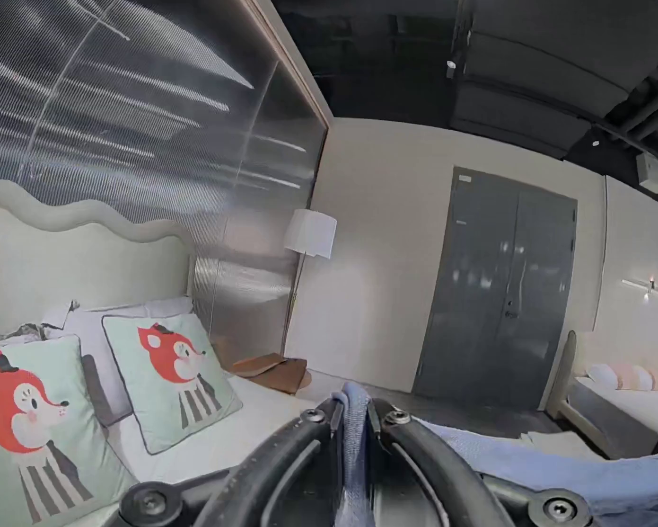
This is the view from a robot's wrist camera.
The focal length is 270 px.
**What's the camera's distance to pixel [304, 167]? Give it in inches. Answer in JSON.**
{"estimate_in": 97.9}

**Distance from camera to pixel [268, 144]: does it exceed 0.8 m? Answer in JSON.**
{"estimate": true}

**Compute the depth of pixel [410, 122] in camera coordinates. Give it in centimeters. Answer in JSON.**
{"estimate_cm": 256.1}

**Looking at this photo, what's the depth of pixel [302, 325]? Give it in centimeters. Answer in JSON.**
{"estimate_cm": 266.5}

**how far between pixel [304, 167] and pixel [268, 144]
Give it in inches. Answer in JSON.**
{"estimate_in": 26.0}

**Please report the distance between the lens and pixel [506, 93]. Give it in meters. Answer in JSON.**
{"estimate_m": 1.611}

